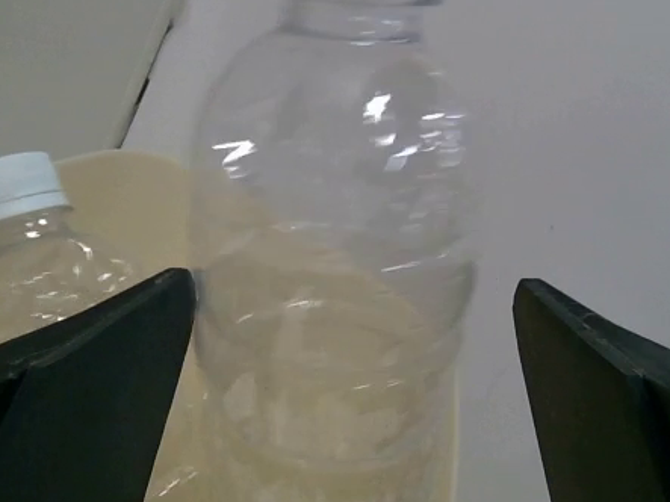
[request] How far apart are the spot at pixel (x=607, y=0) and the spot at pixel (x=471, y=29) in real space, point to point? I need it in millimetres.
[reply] Approx. 97 mm.
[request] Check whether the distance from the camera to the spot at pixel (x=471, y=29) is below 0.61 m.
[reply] Yes.
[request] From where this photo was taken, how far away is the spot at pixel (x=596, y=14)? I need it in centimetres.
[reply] Approx. 39.7 cm.
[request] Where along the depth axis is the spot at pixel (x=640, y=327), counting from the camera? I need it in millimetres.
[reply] Approx. 436 mm.
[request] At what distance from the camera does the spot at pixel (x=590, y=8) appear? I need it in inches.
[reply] Approx. 15.7 in.
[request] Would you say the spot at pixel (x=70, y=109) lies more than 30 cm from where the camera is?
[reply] Yes.
